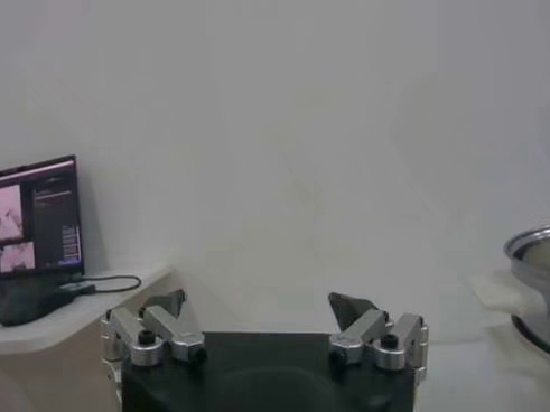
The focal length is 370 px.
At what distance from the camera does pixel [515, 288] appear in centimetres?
36.0 cm.

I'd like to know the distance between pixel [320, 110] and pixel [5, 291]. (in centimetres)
68.4 cm.

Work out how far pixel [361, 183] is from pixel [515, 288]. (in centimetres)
34.9 cm.

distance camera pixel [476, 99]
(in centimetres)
63.8 cm.

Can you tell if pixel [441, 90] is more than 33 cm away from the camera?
Yes.

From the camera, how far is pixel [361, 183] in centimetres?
68.1 cm.

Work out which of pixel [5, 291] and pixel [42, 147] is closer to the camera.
Pixel [5, 291].

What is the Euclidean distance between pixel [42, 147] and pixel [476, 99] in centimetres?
88.3 cm.

